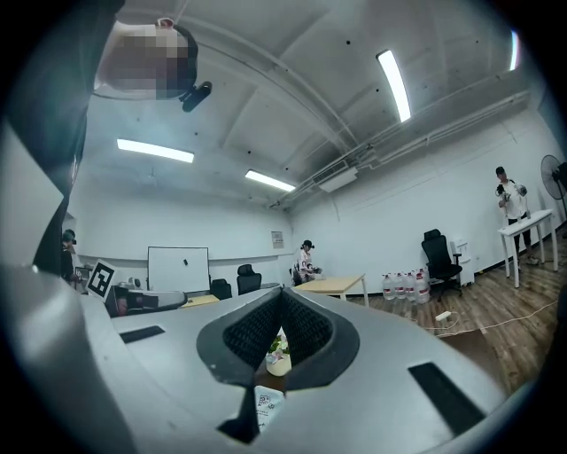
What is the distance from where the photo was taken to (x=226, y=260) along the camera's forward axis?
10.255 feet

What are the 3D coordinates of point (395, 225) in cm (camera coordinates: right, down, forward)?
(245.8, 2.9, 241.2)

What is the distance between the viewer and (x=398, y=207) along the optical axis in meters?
2.383

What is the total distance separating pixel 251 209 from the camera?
401.1 centimetres

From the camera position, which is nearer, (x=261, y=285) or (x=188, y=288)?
(x=188, y=288)

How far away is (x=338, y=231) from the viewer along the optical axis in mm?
3496

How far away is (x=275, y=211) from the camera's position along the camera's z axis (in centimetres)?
462.5

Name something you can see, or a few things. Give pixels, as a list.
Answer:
- pouch (263,403)

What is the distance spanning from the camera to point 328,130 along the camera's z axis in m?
2.250

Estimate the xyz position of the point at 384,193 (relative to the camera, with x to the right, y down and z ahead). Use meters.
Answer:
(2.365, -0.709, 2.622)

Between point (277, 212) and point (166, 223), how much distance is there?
10.940 ft

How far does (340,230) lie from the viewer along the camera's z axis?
346.6 centimetres

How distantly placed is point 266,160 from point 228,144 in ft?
3.290

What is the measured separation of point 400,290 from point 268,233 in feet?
12.055

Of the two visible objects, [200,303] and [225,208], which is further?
[225,208]

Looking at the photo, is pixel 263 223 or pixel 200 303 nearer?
pixel 200 303

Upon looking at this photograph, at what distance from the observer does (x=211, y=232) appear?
3048mm

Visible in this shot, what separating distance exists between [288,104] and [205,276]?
356.0 centimetres
